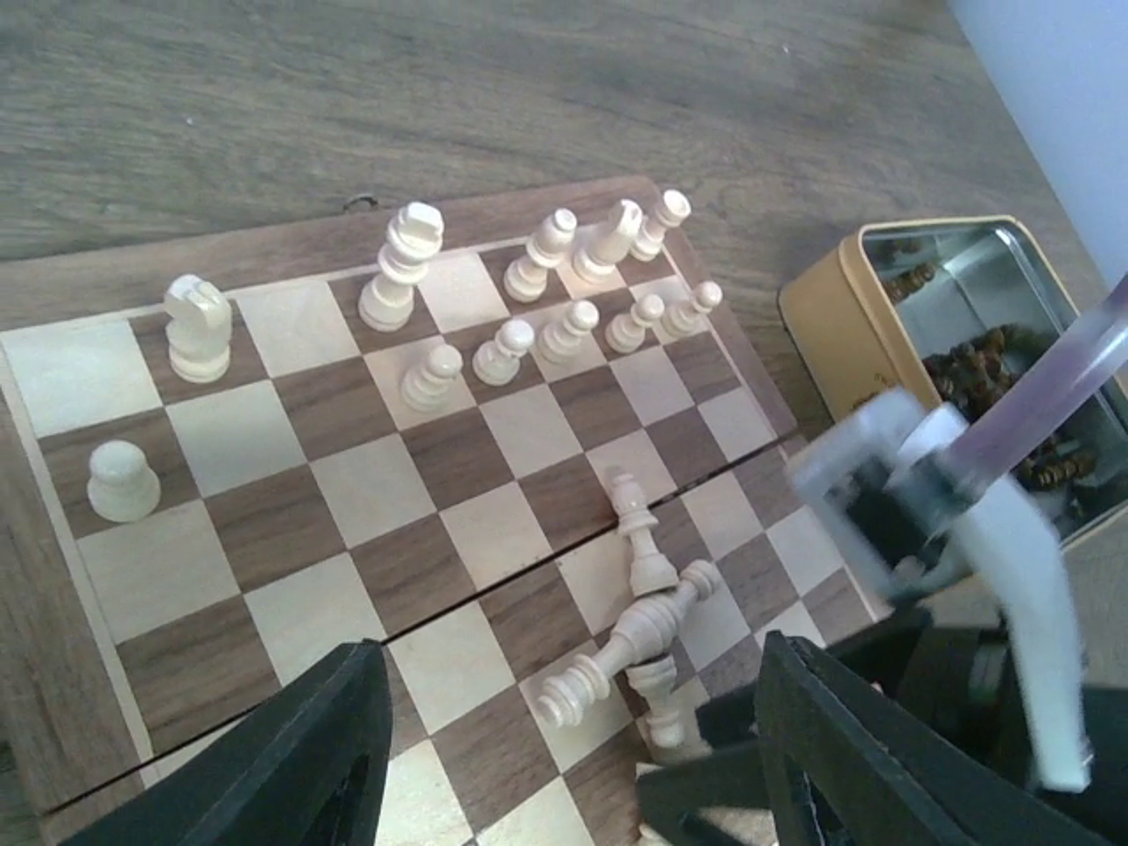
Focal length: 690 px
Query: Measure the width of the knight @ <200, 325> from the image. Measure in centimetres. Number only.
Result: 1.7
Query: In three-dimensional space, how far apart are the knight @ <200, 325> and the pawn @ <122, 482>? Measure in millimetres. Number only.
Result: 45
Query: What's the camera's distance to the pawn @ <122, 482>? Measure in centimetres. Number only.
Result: 16.5
